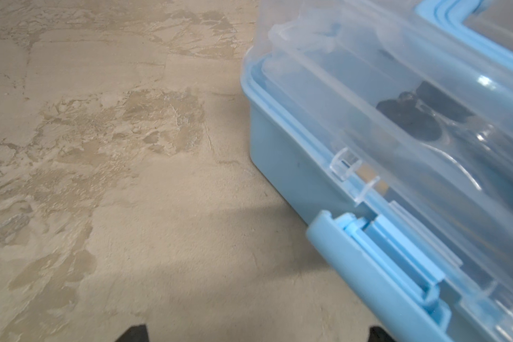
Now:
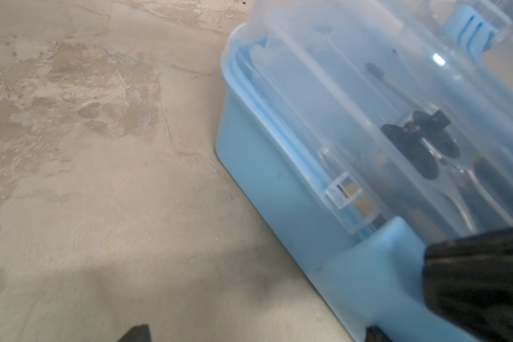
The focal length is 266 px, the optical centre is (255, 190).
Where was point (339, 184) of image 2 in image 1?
[342, 159]
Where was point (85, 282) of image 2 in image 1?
[149, 266]
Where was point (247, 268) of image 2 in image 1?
[281, 255]
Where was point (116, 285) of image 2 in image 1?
[172, 268]
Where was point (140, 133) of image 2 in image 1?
[189, 150]
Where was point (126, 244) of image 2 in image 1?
[179, 237]
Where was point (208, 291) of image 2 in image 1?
[246, 274]
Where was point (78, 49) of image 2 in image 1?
[143, 93]
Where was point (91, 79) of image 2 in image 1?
[152, 114]
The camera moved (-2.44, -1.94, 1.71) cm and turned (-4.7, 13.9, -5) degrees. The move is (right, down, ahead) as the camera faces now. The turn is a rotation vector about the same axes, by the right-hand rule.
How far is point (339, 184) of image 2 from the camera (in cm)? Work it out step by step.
In image 1: (342, 159)
Lens distortion: small
Corrected for the turn = (342, 159) rotated by (4.7, -13.9, 5) degrees = (278, 143)
Parallax in x = 278 - 339 = -61 px
Pixels from centre = 278 - 255 = 23 px
Depth = (focal length * move right - pixels from centre * move ahead) / parallax = (266 * (-2.44) - 23 * 1.71) / (-61) = (-649.04 - 39.33) / (-61) = -688.37 / (-61) = 11.3 cm
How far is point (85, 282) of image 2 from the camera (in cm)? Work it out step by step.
In image 1: (149, 266)
Lens distortion: small, but non-square pixels can throw off triangulation
Depth ≈ 13.6 cm
